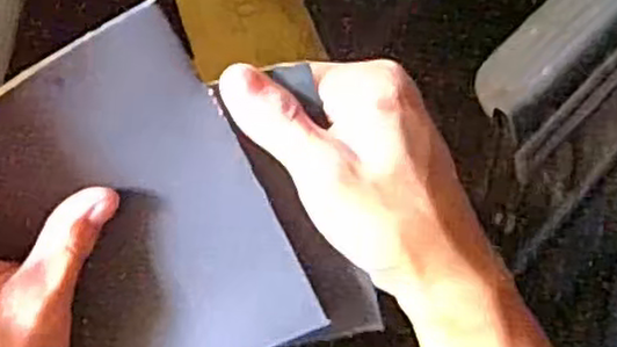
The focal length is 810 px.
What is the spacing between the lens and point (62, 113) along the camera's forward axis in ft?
0.961

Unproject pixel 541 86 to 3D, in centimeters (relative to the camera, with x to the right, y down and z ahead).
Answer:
(21.1, -7.9, 76.6)

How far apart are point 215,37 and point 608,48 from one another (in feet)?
1.277

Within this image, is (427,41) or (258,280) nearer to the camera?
(258,280)

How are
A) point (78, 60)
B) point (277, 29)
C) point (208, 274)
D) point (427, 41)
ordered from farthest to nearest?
1. point (427, 41)
2. point (277, 29)
3. point (208, 274)
4. point (78, 60)

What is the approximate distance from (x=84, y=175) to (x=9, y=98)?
1.60 inches

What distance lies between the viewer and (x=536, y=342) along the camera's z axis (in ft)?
1.029

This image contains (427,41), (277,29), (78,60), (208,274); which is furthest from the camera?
(427,41)

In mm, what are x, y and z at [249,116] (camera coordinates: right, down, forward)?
(-22, -21, 297)

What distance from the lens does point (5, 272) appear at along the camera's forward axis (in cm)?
29.3

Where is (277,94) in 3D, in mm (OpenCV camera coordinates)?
(-11, -29, 296)

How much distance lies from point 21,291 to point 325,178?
0.396ft

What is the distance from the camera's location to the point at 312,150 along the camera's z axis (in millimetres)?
295

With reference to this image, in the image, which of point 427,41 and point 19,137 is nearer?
point 19,137

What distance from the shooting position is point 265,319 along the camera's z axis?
318mm

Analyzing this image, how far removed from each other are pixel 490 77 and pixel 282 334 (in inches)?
21.52

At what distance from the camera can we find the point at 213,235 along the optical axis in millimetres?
315

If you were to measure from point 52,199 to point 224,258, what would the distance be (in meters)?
0.070

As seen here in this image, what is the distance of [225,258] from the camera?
31.6 centimetres

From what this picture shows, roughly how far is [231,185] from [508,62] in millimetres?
550

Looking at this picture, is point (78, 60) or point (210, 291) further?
point (210, 291)

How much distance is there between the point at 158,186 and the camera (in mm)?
311

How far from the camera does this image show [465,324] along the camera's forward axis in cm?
30.5
